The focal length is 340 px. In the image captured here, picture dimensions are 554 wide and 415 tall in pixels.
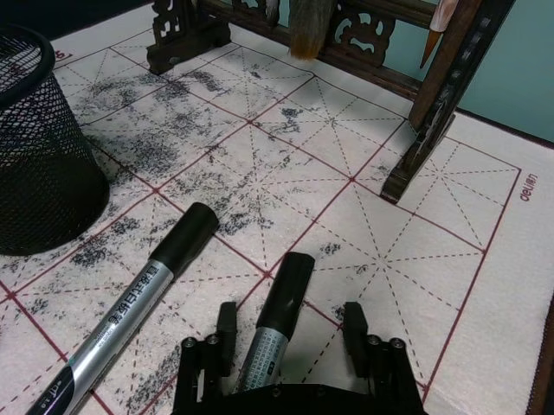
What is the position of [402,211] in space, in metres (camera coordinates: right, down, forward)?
(0.088, 0.003, 0.235)

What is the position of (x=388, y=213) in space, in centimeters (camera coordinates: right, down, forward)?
(7.7, 0.4, 23.2)

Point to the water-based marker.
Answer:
[279, 316]

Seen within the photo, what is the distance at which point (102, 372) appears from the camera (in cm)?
15.9

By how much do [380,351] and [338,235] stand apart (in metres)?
0.092

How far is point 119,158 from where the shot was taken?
0.254m

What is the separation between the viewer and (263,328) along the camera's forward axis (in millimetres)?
166

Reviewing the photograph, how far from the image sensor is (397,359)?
129 mm

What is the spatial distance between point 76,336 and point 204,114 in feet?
0.634

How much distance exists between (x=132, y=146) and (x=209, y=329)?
0.522 feet

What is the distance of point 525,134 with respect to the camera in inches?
11.75

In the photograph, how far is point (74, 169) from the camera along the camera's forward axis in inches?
7.58

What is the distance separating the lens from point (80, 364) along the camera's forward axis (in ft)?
0.496

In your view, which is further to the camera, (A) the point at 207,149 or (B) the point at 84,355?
(A) the point at 207,149

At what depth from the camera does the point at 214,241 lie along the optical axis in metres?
0.213

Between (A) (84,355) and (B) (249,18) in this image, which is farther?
(B) (249,18)

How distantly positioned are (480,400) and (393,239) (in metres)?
0.095

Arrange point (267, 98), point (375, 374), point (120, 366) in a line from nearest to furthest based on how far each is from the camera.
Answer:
1. point (375, 374)
2. point (120, 366)
3. point (267, 98)
